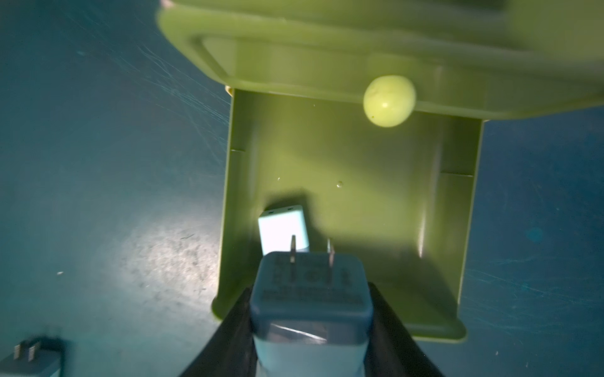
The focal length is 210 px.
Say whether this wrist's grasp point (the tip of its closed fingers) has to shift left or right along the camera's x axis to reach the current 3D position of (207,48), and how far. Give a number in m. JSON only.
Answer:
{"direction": "left", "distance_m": 0.043}

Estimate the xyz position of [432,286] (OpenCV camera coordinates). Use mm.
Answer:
(124, 91, 198)

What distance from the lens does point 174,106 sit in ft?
0.68

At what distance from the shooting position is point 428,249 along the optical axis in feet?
0.69

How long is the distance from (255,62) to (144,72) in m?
0.18

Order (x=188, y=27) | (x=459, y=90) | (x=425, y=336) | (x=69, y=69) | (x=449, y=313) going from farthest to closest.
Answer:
(x=69, y=69) > (x=449, y=313) > (x=425, y=336) > (x=459, y=90) > (x=188, y=27)

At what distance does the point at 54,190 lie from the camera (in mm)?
206

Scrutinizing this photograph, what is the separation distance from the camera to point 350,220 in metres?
0.21

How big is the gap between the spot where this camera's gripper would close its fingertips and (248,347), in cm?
3.2

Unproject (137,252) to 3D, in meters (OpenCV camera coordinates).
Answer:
(-0.163, 0.064, 0.212)

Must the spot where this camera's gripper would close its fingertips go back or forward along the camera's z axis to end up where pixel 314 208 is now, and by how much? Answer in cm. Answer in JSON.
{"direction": "forward", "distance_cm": 11.8}

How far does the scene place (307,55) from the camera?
0.277ft

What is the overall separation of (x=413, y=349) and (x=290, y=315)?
0.120 feet

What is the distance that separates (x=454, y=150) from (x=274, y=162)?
166 millimetres

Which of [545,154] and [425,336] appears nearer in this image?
[425,336]

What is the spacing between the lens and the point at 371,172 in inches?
8.35

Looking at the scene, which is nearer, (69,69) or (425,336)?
(425,336)

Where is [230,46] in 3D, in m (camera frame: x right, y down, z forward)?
(-0.028, -0.051, 0.084)

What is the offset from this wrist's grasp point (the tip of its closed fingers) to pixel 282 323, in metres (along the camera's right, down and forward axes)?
(-0.010, -0.011, -0.030)

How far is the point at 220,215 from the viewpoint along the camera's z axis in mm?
214

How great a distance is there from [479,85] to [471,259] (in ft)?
0.66

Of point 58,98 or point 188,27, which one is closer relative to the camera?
point 188,27

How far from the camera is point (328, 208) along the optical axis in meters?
0.21

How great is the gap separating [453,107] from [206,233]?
22.5 cm

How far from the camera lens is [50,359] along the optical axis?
8.04 inches

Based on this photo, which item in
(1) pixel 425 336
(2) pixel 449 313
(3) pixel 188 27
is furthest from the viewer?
(2) pixel 449 313

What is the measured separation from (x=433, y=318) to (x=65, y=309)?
0.35 meters
